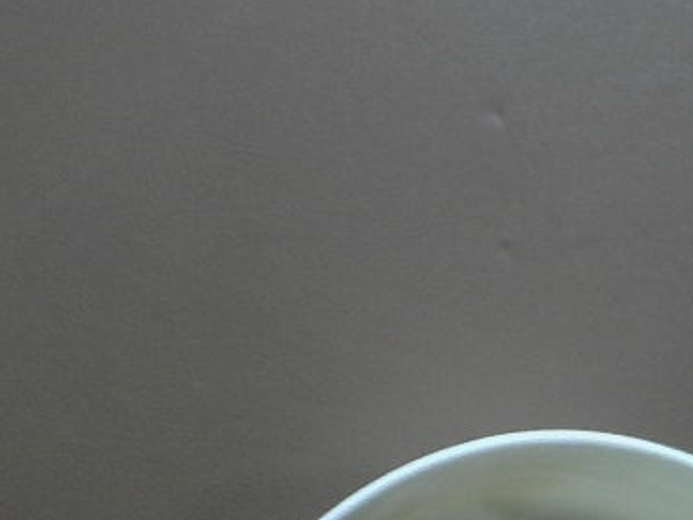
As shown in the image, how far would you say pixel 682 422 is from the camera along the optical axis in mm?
183

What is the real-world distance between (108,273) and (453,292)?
0.07m

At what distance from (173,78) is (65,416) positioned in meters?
0.07

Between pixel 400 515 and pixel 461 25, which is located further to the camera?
pixel 461 25

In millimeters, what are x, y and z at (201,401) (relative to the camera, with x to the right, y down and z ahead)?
(-29, 28, 182)

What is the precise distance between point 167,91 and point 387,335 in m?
0.07

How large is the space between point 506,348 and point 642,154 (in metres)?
0.05

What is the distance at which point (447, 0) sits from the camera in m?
0.20

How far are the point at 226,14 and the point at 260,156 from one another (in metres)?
0.03

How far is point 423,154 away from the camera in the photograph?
191mm

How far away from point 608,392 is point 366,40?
9.3cm

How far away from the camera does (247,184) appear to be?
189 millimetres

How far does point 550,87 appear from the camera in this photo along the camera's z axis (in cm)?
19.4

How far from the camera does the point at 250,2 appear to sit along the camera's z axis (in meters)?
0.20

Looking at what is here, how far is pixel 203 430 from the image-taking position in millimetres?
181

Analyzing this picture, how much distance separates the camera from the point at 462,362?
7.26 inches

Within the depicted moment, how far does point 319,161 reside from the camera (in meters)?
0.19

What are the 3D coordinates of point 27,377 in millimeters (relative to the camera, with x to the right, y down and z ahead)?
(-63, 23, 183)

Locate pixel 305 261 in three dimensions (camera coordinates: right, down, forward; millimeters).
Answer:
(-9, 0, 187)
